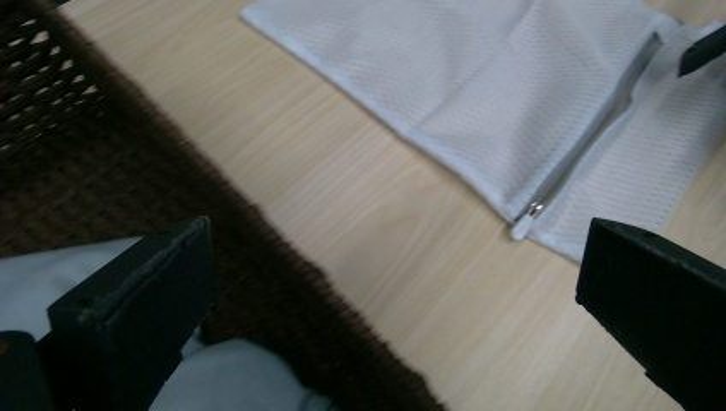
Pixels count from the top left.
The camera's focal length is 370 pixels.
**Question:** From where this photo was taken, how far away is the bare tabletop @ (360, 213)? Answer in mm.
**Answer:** 267 millimeters

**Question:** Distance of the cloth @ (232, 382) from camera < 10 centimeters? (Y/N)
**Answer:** N

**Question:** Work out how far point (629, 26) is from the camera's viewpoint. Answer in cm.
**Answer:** 35.4 centimeters

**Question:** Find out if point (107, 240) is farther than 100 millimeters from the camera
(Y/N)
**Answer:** Y

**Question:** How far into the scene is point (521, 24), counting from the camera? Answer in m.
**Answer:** 0.347 meters

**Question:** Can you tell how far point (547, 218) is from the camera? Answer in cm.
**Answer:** 27.1 centimeters

